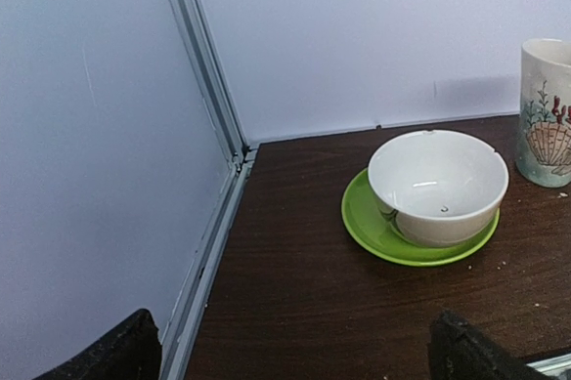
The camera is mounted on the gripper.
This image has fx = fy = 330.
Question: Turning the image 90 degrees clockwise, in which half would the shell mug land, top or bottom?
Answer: Bottom

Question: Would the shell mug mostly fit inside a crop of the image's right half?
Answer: Yes

